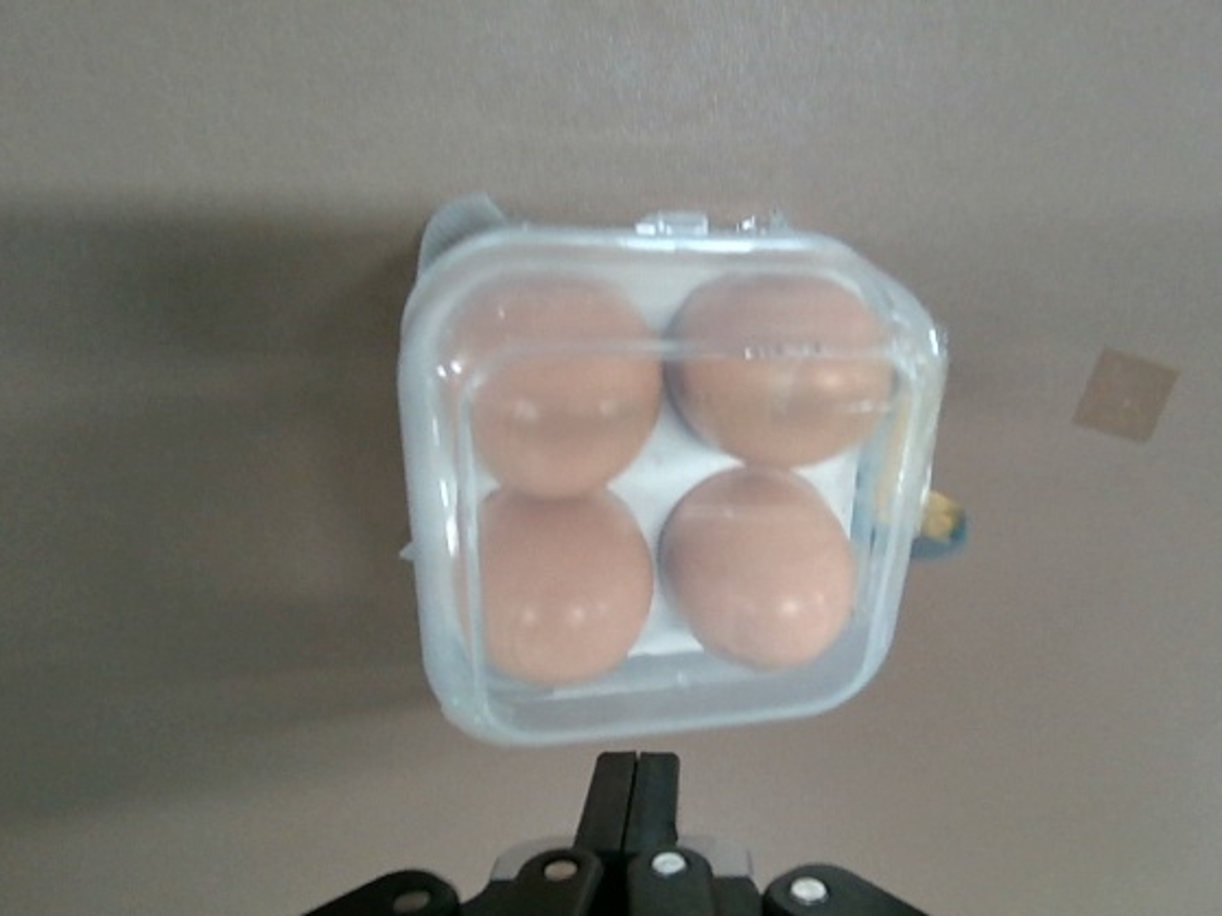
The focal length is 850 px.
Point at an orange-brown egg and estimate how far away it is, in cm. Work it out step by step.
Position in the image: (565, 565)
Edge pixels: (482, 588), (652, 588)
Size in pixels = 652 - 482 = 170 px
Physical size ~ 3.5 cm
Distance = focal length * physical size / size in pixels = 850 * 3.5 / 170 = 17.5 cm
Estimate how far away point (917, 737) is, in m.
0.280
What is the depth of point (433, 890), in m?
0.111
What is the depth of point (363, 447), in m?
0.202
